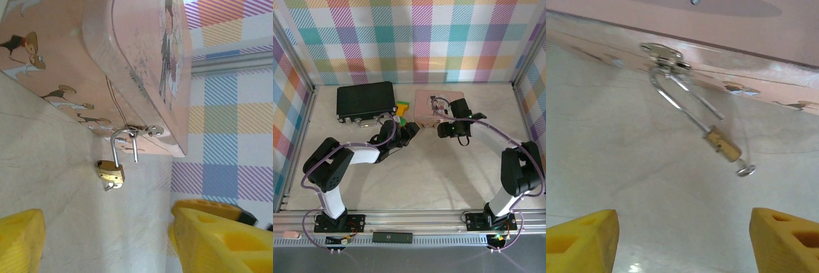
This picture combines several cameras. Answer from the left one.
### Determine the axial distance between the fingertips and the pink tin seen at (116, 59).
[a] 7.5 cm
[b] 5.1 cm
[b]

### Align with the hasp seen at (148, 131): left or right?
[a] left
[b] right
[b]

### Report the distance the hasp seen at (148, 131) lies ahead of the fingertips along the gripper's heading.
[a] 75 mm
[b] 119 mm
[b]

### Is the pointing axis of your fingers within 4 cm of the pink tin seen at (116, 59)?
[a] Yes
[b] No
[b]

